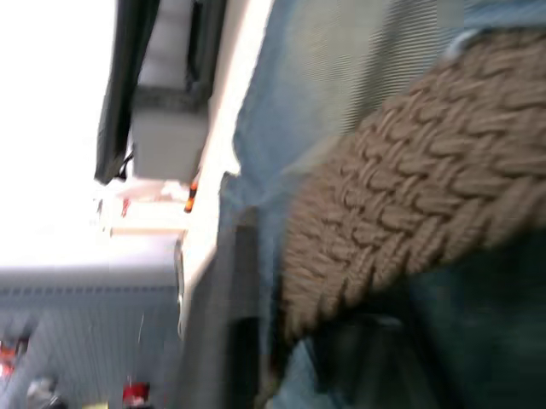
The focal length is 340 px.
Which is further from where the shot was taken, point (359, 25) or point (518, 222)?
point (359, 25)

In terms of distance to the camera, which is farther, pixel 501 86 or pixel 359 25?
pixel 359 25

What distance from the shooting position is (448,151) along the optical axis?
0.061 m

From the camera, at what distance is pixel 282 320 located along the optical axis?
0.066 m

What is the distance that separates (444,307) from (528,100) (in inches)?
1.65

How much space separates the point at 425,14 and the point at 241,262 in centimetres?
9.9

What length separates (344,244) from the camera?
0.065 metres

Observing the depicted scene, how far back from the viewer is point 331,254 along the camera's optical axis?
0.066 metres

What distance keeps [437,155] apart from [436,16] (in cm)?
6.5

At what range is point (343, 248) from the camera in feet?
0.213

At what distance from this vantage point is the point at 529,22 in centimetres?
6.5

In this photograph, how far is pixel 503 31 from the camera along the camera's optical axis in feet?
0.219

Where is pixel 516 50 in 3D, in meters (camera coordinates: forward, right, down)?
(0.062, 0.046, -0.029)

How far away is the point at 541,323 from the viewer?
0.061 m

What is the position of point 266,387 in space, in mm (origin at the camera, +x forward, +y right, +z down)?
(64, -1, 36)

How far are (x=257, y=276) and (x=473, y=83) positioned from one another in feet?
0.183

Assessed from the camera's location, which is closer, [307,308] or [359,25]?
[307,308]

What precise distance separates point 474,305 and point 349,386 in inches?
1.19

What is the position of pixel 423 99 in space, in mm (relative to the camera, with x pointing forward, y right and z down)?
(65, 30, -20)

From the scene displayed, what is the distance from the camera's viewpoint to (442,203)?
60mm

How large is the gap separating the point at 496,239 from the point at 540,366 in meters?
0.026
